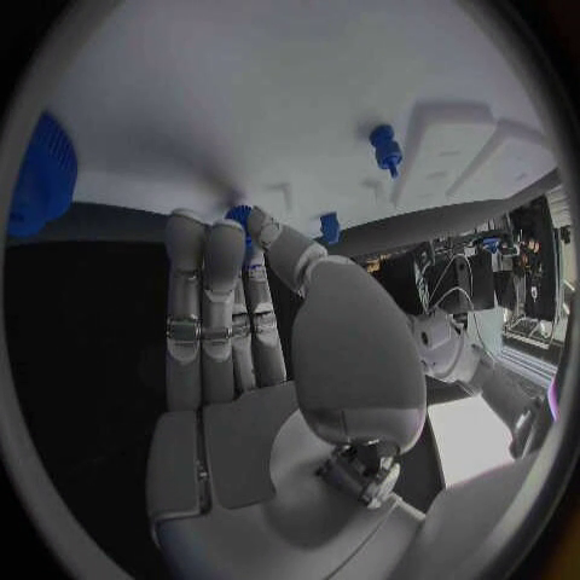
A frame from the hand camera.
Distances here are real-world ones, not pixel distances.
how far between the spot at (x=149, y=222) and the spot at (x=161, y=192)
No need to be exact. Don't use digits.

six centimetres

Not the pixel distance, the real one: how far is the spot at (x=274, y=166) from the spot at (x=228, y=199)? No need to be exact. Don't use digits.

four centimetres

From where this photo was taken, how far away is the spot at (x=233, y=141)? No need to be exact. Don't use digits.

six centimetres

